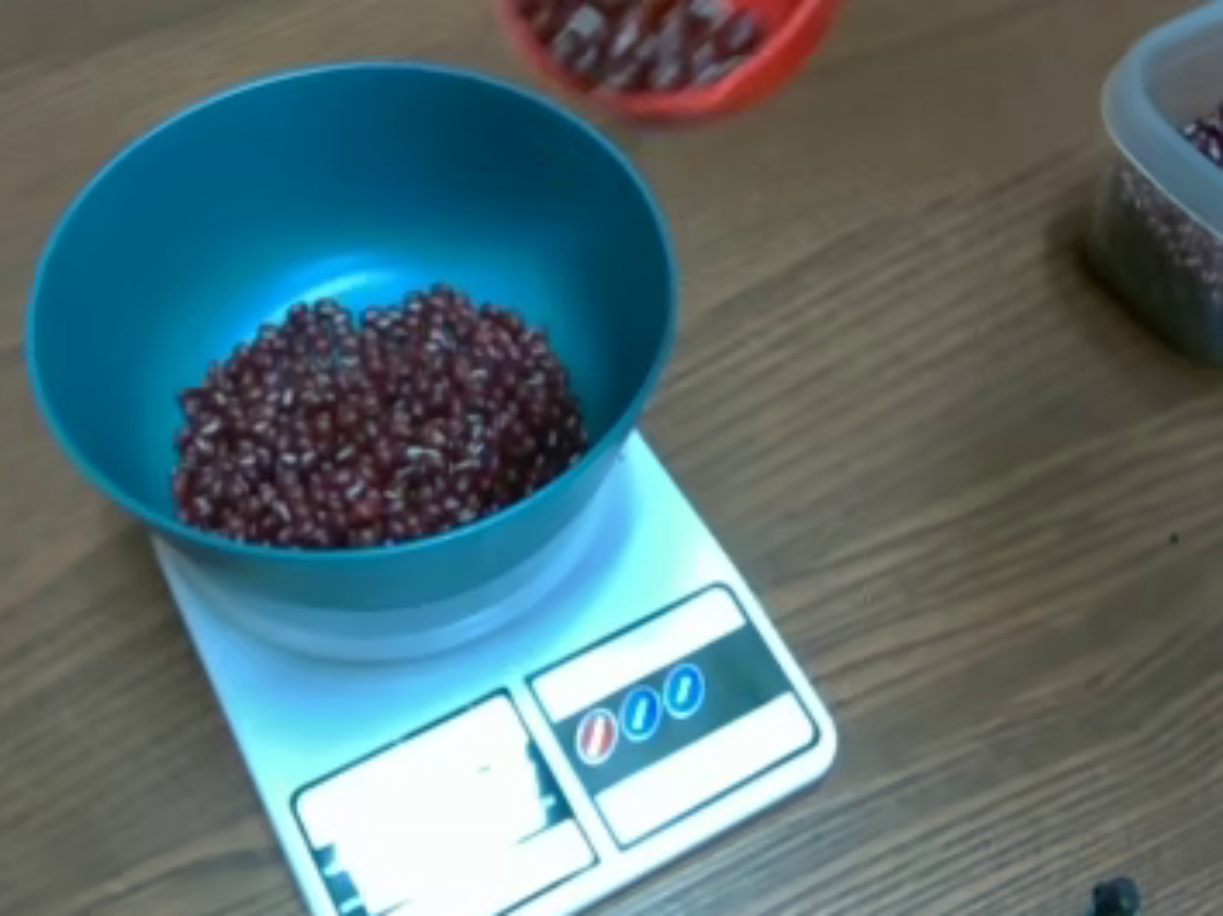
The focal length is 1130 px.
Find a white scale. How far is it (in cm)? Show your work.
Position in the image: (519, 737)
Edges: (258, 786), (725, 553)
Size in pixels = sqrt((725 - 258)^2 + (786 - 553)^2) = 522 px
Real size ≈ 15.1 cm
Depth = focal length * real size / size in pixels = 1130 * 15.1 / 522 = 32.7 cm
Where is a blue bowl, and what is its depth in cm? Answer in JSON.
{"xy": [367, 181], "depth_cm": 35.3}
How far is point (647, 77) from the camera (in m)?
0.189
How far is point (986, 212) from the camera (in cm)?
44.3
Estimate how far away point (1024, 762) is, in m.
0.330
